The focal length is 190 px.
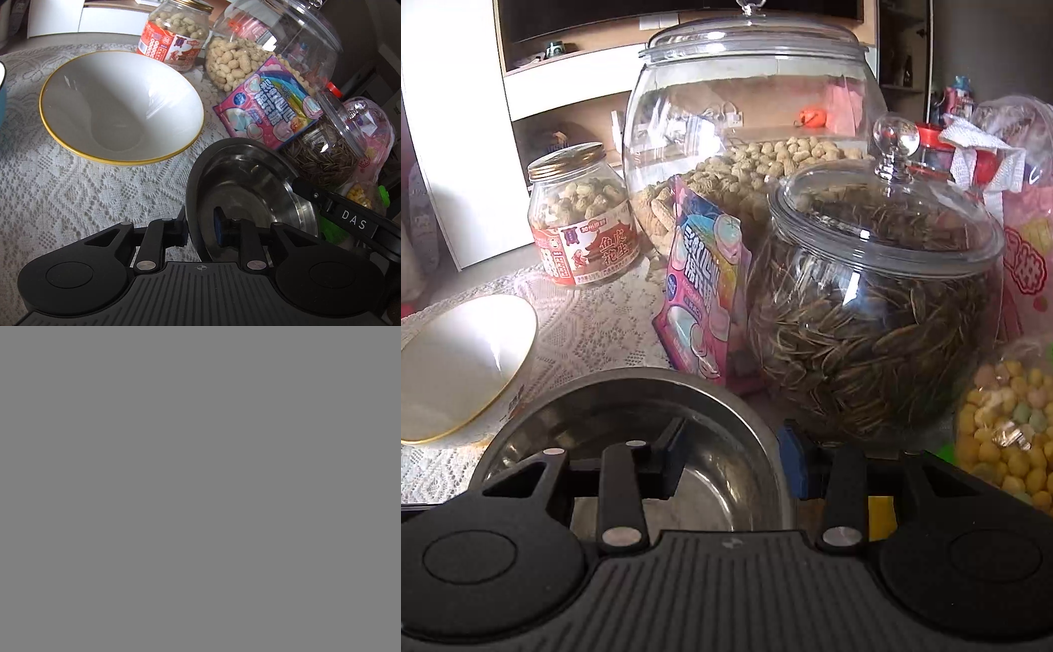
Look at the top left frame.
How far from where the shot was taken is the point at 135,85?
0.629 ft

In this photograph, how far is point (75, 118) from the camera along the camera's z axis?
0.147 m

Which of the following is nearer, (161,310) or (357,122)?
(161,310)

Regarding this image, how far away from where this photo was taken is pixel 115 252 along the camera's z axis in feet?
0.214

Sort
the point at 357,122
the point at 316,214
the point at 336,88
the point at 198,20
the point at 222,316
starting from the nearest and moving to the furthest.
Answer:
1. the point at 222,316
2. the point at 316,214
3. the point at 357,122
4. the point at 198,20
5. the point at 336,88

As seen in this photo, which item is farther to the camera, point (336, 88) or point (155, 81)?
point (336, 88)

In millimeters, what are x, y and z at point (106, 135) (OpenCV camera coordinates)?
(-106, -33, 188)

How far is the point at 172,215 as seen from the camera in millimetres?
178

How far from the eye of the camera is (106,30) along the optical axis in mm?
1026

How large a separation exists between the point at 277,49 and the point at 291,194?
25.9 cm

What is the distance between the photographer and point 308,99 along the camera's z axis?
8.10 inches

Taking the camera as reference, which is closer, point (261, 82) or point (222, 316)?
point (222, 316)

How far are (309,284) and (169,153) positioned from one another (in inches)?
4.53

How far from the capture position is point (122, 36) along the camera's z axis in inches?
43.46

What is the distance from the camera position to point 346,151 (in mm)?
203

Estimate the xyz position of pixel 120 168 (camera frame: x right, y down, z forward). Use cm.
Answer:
(-8.1, 0.3, 17.9)

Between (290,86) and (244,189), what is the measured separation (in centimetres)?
15.7

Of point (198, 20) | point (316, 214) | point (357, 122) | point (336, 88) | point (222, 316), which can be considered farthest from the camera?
point (336, 88)

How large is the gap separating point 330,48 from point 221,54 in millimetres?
218

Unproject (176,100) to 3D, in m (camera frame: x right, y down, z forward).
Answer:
(-0.026, -0.069, 0.190)

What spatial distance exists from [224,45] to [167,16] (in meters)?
0.115

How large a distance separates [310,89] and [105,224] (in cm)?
36.3

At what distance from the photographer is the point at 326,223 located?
0.755ft
